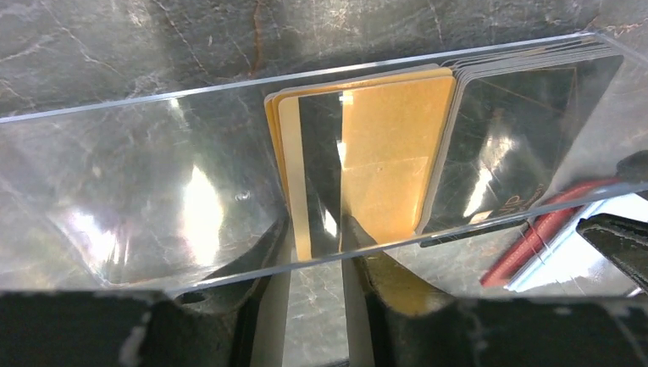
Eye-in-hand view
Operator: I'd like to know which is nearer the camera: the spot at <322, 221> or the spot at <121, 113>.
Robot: spot at <121, 113>
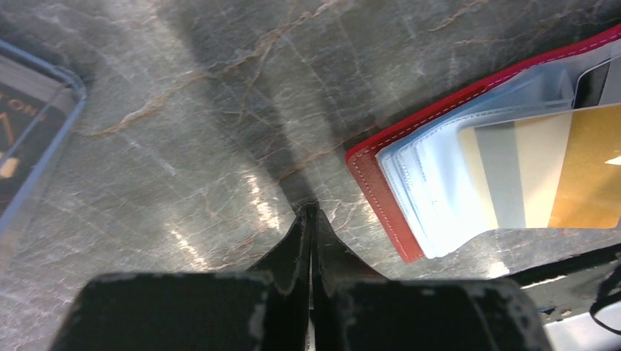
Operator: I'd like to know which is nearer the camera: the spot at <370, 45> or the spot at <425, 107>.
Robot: spot at <370, 45>
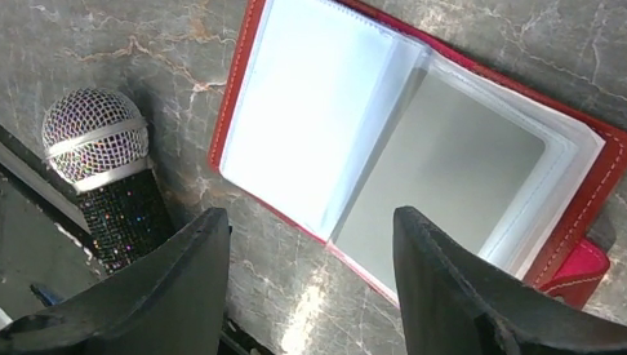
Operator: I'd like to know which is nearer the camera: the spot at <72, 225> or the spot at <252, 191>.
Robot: spot at <252, 191>
